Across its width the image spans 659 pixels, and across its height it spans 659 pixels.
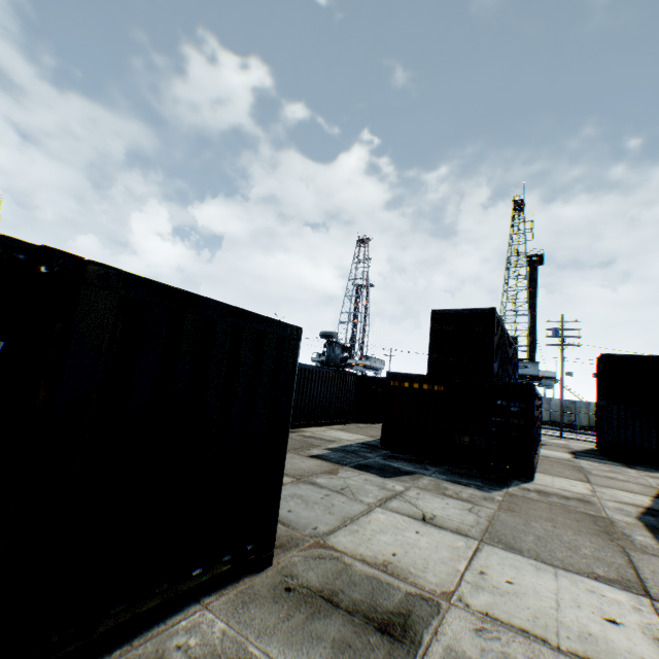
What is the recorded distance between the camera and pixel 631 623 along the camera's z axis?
3.78 metres

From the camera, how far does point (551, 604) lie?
155 inches

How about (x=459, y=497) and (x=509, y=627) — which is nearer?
(x=509, y=627)

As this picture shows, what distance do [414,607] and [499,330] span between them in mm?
13508

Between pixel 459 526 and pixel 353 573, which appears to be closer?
pixel 353 573

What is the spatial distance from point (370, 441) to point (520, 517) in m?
7.67

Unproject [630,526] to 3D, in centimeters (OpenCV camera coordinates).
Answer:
(648, 424, 709)

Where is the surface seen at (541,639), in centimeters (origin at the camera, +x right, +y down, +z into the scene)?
(214, 314, 334)

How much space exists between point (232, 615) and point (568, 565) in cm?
498

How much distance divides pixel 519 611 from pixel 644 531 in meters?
5.46

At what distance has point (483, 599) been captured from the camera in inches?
153

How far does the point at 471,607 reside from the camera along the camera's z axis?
12.2 ft

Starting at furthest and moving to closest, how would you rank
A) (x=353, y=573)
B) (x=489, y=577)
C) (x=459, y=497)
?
(x=459, y=497), (x=489, y=577), (x=353, y=573)

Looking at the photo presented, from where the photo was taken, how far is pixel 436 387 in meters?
12.5

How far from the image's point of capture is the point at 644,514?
8.11m

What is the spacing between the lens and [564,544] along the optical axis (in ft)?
18.9

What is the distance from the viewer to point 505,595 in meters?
4.03

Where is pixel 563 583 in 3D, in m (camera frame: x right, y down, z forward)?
(3.18, 3.44, 4.47)

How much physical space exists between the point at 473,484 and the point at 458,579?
17.6ft

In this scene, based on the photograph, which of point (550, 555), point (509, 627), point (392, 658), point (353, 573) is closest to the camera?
point (392, 658)

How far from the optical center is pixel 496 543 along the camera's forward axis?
5.48 meters

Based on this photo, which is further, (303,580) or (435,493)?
(435,493)

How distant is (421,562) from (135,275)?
5032mm
